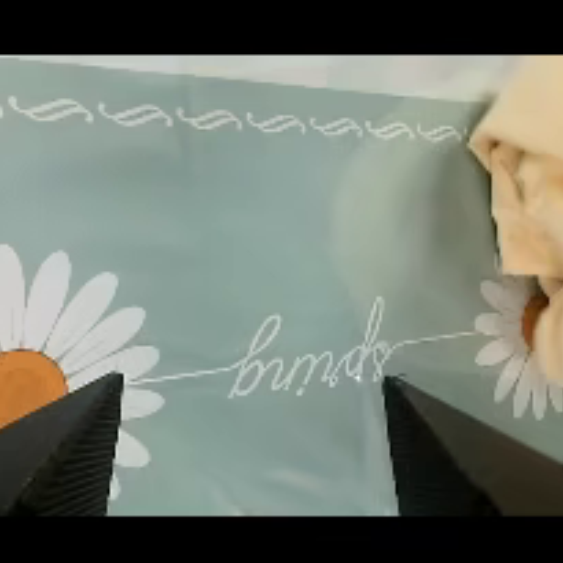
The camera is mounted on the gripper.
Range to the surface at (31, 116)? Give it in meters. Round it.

0.26 meters

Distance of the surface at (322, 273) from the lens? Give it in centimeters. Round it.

33 centimeters

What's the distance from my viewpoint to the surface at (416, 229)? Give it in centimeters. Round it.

36 centimeters

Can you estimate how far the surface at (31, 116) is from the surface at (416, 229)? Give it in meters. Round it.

0.20 meters

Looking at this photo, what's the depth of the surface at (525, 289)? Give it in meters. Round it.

0.41 meters

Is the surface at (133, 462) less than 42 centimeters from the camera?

yes

